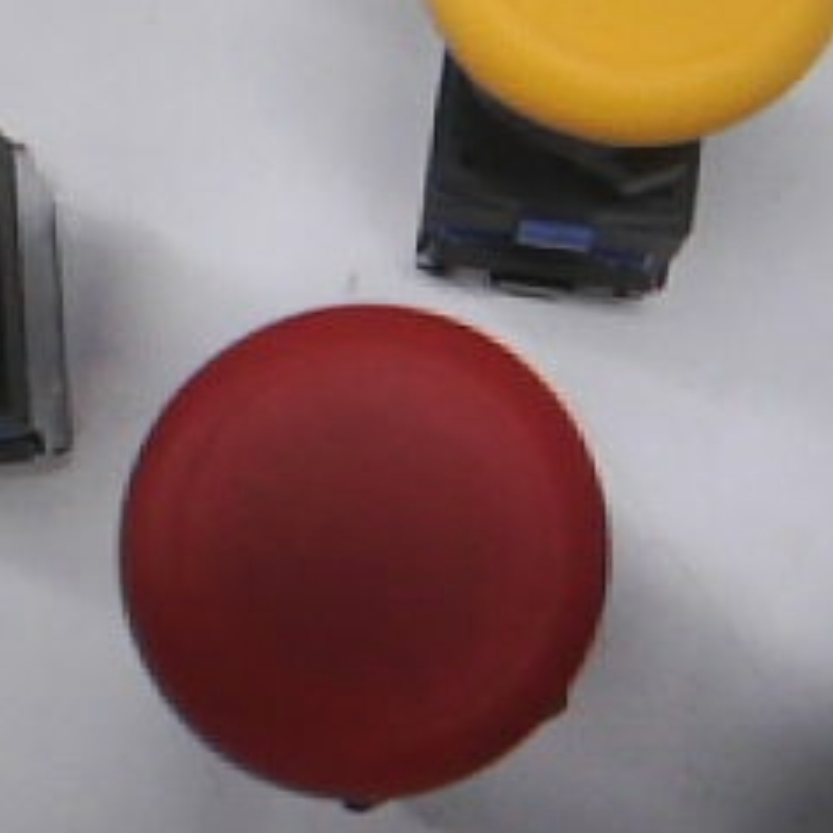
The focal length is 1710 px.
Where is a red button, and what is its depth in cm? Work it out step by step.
Position in the image: (362, 547)
Endpoints: (365, 309), (365, 803)
Apparent span = 803 - 309 = 494 px
Physical span ≈ 3.8 cm
Distance = focal length × physical span / apparent span = 1710 × 3.8 / 494 = 13.2 cm
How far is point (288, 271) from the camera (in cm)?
21.3
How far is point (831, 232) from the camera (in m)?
0.217
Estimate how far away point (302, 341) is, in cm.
13.7
